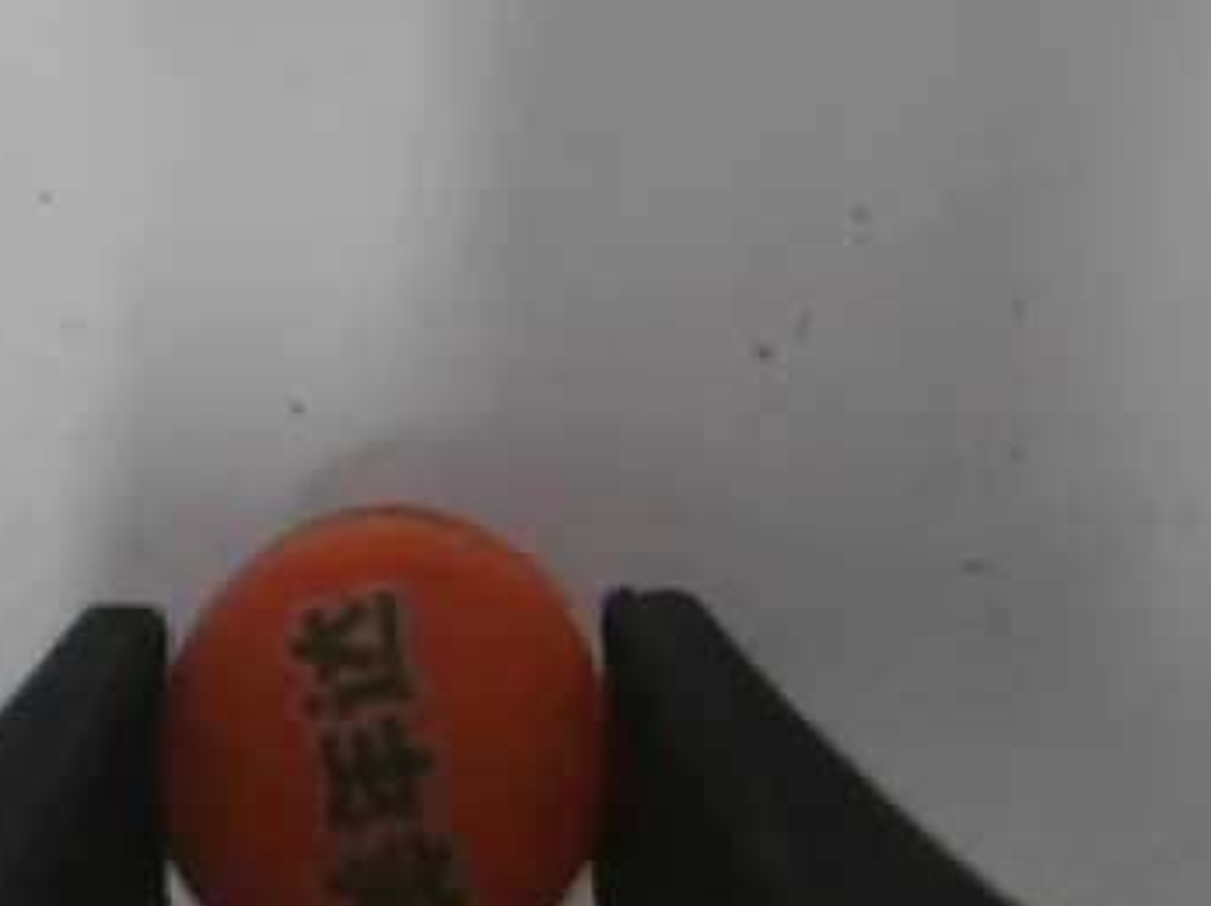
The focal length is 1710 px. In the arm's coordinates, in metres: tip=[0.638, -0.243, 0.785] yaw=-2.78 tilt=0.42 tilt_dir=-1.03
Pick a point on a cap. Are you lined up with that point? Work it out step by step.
Cap: pixel (386, 795)
Where the gripper would land: (386, 737)
Gap right in the image ≈ 0.001 m
Gap up in the image ≈ 0.001 m
Image right, in the arm's axes = (cos(yaw), sin(yaw)) = (cos(-2.78), sin(-2.78)) = (-0.935, -0.354)
Image up, in the arm's axes = (-sin(yaw), cos(yaw)) = (0.354, -0.935)
Move = gap right × image right + gap up × image up = 0.001 × (-0.935, -0.354) + 0.001 × (0.354, -0.935) = (-0.001, -0.001) m
Goal = tip + move = (0.638, -0.243) + (-0.001, -0.001) = (0.637, -0.244) m
Length of the move = √((-0.001)² + (-0.001)²) = 0.001 m
Lined up (within 0.02 m)? 0.001 < 0.02, so yes
